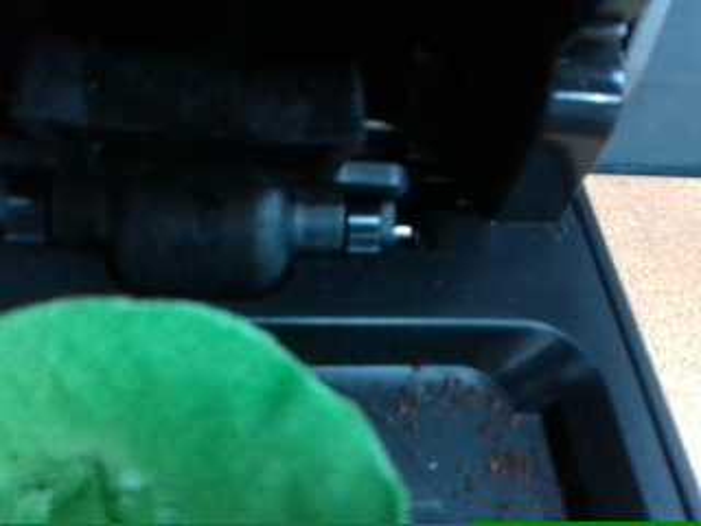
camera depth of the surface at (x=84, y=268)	0.084m
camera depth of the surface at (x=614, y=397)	0.086m
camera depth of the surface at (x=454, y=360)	0.095m
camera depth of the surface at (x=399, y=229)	0.099m
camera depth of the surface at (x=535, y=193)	0.097m
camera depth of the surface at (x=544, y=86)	0.086m
